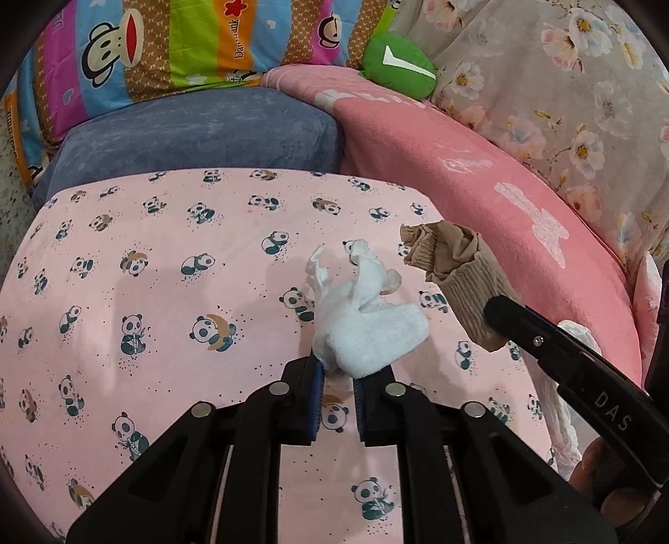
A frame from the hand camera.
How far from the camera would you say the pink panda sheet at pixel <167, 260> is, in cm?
About 20.1 cm.

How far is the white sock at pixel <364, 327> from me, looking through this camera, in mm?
About 99 mm.

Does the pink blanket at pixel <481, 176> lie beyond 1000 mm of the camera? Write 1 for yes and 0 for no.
0

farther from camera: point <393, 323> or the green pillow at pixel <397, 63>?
The green pillow at pixel <397, 63>.

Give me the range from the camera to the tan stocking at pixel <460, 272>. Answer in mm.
About 133 mm.

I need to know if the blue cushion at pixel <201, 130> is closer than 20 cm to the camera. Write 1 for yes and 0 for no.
0

